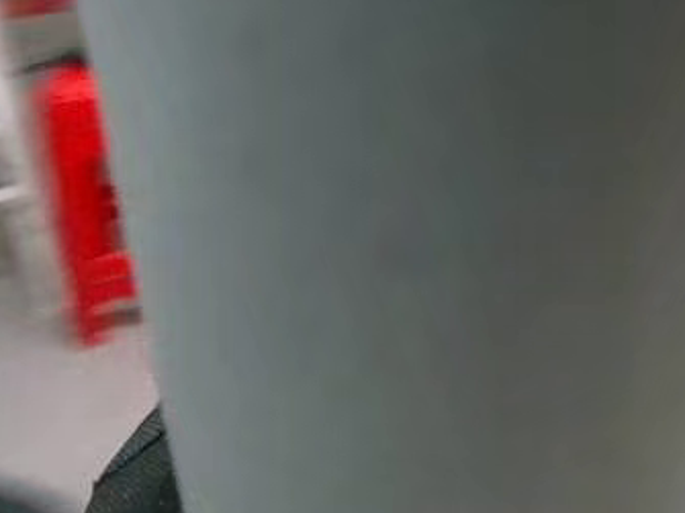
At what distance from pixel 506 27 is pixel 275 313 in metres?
0.021

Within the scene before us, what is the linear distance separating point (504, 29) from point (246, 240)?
0.060 feet

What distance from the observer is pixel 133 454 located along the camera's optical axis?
7.5 cm

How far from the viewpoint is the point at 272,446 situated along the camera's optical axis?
54mm

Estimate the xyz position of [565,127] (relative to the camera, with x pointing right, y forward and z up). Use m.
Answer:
(0.011, 0.042, 0.006)

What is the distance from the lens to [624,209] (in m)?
0.043

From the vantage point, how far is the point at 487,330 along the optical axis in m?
0.047

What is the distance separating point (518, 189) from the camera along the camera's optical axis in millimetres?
43

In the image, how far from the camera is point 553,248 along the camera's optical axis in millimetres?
45

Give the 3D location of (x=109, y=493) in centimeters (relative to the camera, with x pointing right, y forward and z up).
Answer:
(-1.9, 7.1, -2.0)

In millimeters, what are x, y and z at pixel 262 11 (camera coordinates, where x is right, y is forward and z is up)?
(-4, 41, 12)

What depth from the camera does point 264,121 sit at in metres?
0.043

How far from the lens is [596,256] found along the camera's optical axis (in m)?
0.045

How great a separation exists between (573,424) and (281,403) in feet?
0.058

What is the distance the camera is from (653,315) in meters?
0.046
